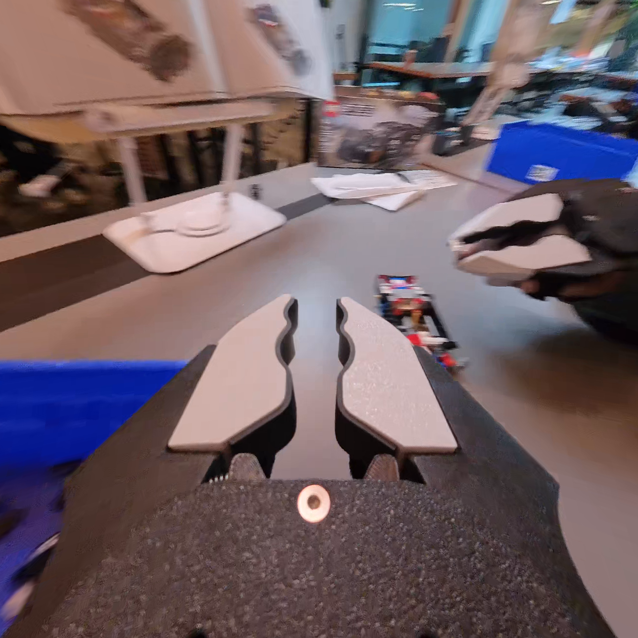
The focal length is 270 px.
Q: Report the depth value at pixel (352, 37). I need it in m. Round it.
A: 4.94m
Q: What's the z-distance of pixel (494, 291) from the camera in m? Round it.
A: 0.37m
Q: i need the depth for pixel (135, 89)
I need it in m. Round it.
A: 0.24m
Q: If you measured from the camera, how much farther would pixel (563, 349) be than pixel (233, 365) in m? Round it.
A: 0.22m
Q: What's the as-the-crow-flies distance from pixel (494, 291) to pixel (4, 421) in m? Round it.
A: 0.49m
Q: Guess how far pixel (4, 421) is from the lens. I need it in m. Round it.
A: 0.15m
